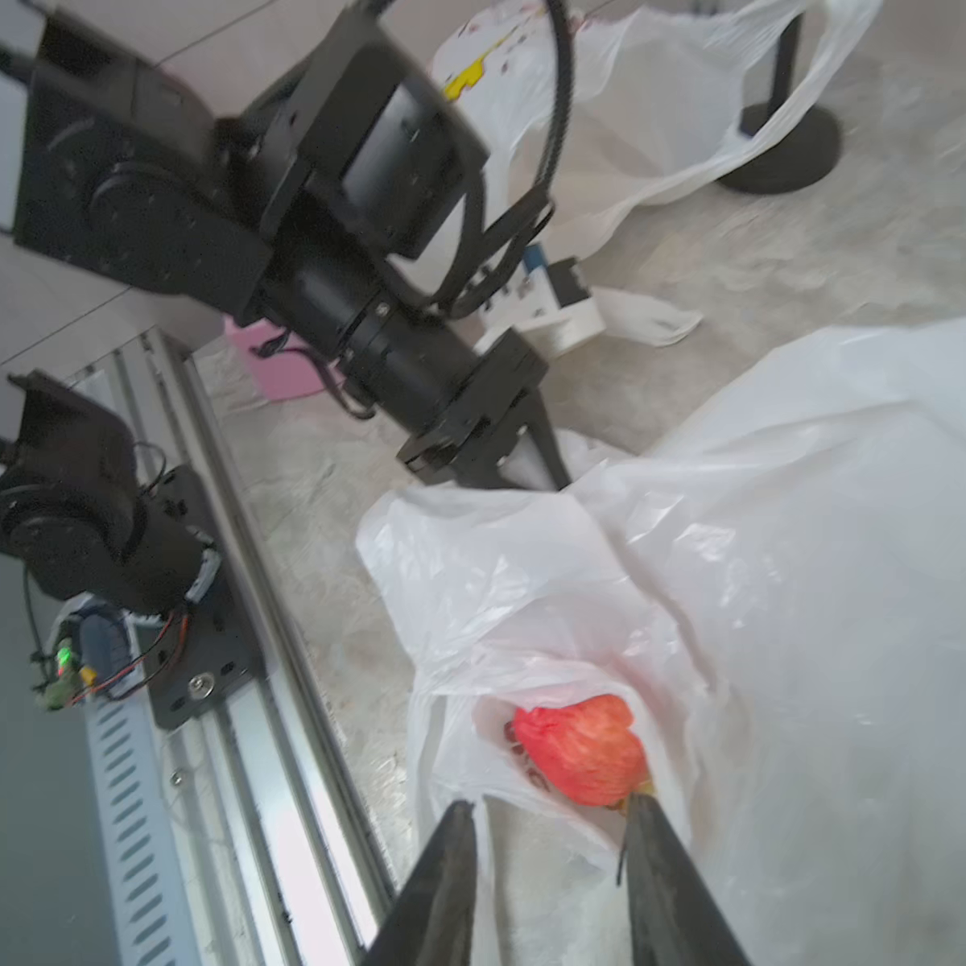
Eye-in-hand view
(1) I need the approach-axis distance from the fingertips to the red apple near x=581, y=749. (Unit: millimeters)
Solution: 92 mm.
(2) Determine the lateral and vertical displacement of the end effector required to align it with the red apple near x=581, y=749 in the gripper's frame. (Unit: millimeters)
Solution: 8 mm right, 95 mm down.
